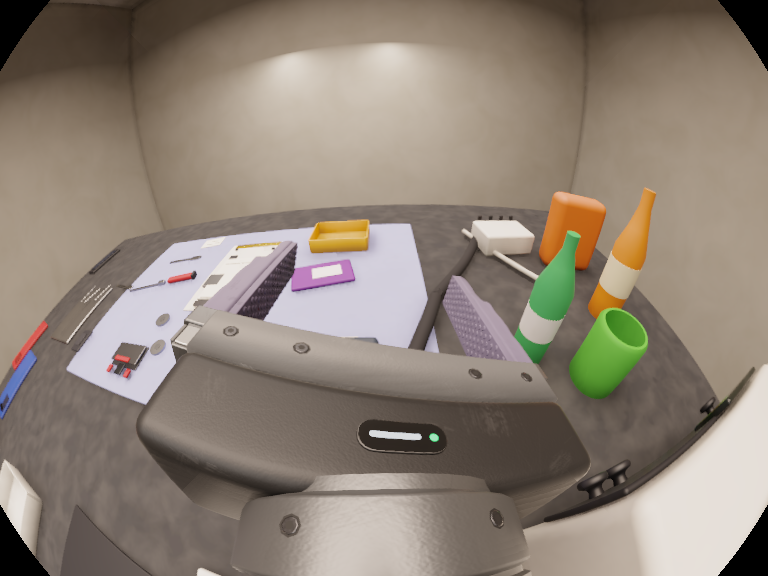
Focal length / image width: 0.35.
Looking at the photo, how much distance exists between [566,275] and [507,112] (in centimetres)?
233.5

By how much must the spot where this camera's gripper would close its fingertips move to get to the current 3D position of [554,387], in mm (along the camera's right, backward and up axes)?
(236, -103, -143)

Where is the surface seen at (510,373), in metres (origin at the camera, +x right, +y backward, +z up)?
(0.041, -0.077, -0.028)

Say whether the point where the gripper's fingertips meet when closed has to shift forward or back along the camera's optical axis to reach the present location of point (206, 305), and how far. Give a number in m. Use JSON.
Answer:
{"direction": "back", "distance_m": 0.100}

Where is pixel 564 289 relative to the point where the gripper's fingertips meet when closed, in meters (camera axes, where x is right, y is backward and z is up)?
(0.204, -0.059, -0.011)

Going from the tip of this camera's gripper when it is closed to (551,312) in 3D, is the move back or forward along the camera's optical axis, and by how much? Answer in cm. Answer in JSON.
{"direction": "forward", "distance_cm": 7.5}

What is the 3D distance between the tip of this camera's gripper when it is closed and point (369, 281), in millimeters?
296

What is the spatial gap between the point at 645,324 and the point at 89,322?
1322 millimetres

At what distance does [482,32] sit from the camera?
53.19 inches

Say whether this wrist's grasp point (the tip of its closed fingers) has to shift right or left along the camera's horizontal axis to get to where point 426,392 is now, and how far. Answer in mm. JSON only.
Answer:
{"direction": "right", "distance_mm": 18}

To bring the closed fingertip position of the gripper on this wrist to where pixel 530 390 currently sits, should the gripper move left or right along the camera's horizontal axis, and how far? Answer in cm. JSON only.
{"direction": "right", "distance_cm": 5.3}

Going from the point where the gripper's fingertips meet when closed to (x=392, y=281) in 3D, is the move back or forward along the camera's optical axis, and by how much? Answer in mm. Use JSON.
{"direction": "forward", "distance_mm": 294}

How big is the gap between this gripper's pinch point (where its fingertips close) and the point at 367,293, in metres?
0.269

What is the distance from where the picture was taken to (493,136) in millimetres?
1933

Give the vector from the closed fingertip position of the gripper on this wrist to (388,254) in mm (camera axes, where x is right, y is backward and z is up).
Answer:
(17, -372, 61)

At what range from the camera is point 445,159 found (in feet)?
6.842

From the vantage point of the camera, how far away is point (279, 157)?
203.5 centimetres

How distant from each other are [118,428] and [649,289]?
2.622 meters

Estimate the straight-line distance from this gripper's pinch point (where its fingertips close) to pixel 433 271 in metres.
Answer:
0.346

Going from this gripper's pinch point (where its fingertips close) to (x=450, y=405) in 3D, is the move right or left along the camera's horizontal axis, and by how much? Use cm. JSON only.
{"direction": "right", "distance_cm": 2.4}
